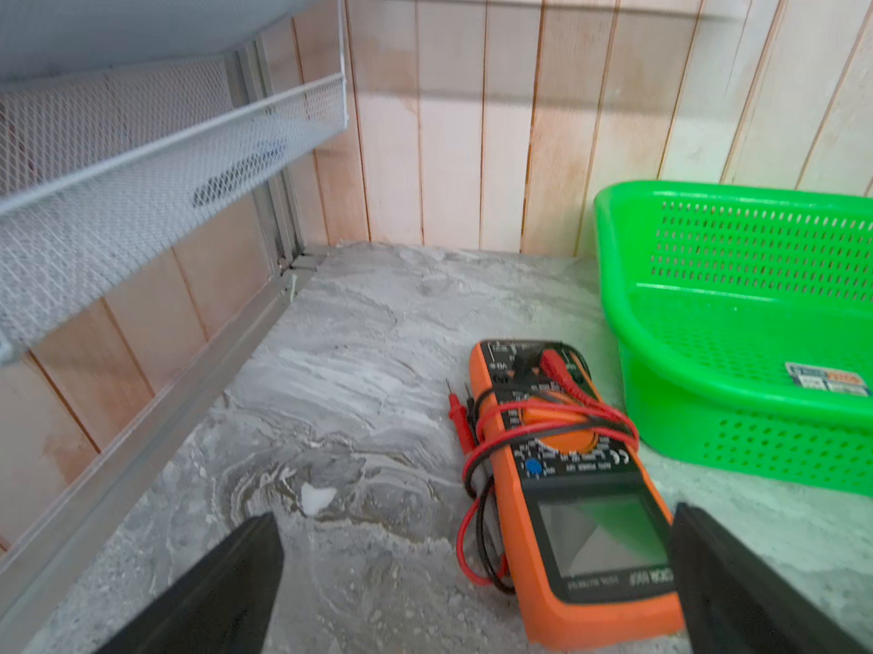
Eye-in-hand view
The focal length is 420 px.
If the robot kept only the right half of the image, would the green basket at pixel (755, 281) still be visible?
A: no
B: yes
B
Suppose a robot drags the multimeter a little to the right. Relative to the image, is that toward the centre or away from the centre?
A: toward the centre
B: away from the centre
B
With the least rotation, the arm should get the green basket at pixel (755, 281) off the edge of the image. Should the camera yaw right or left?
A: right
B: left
B
